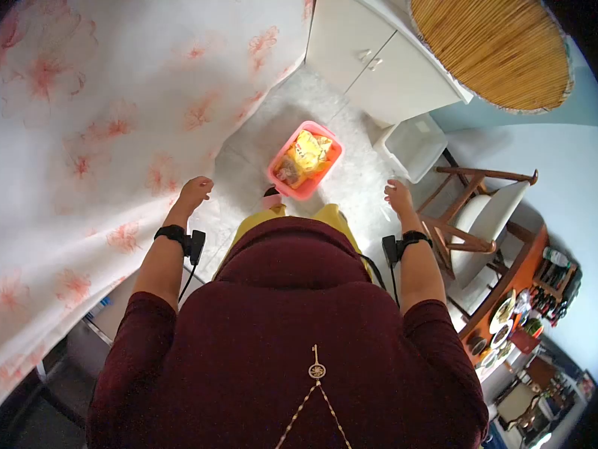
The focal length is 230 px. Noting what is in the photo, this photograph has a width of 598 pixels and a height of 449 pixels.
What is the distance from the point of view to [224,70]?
1.736 ft

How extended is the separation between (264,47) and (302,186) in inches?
29.74

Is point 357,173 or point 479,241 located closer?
point 479,241

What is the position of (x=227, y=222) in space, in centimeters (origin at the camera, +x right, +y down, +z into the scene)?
(-42.8, -1.4, 132.7)

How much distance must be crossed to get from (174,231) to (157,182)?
366 mm

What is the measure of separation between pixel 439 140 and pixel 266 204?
3.615 ft

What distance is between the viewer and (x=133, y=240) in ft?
2.344

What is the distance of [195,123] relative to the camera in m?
0.617

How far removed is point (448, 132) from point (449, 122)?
0.258 ft

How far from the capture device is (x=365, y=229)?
53.41 inches

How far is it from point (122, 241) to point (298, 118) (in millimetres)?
1072

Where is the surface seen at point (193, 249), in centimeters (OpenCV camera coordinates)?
(-22.0, 5.0, 44.4)

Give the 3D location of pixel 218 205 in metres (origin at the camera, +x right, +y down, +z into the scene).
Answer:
(-0.466, -0.111, 1.270)

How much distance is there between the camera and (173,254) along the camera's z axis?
0.377 metres

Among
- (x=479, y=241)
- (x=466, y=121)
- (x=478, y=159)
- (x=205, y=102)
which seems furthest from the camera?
(x=478, y=159)

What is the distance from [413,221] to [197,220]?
3.810ft

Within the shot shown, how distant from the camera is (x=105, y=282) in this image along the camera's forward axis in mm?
549

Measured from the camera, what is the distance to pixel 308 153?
44.42 inches

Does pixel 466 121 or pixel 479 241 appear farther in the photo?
pixel 466 121

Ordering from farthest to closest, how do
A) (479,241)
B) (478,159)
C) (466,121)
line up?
(478,159), (466,121), (479,241)

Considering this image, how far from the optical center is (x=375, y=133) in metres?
1.231

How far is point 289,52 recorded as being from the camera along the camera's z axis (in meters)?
0.806
